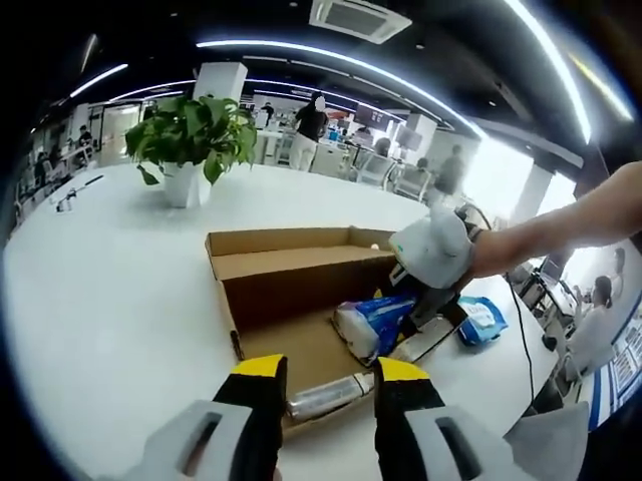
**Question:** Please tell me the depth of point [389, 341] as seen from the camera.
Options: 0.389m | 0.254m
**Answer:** 0.254m

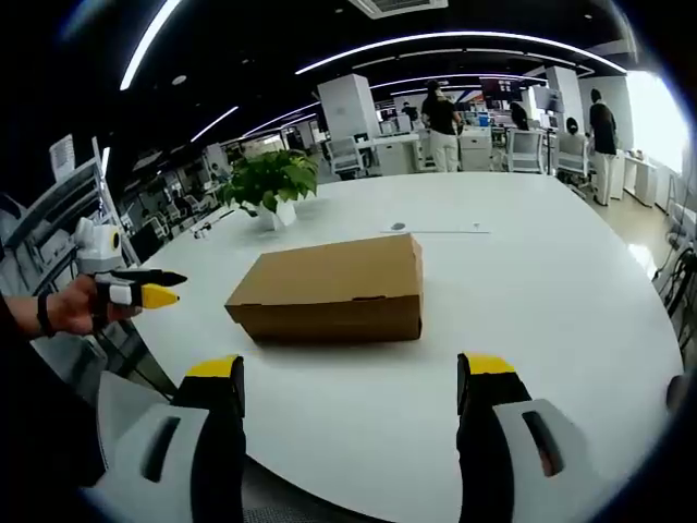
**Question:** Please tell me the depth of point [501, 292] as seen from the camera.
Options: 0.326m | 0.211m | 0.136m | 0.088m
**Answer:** 0.326m

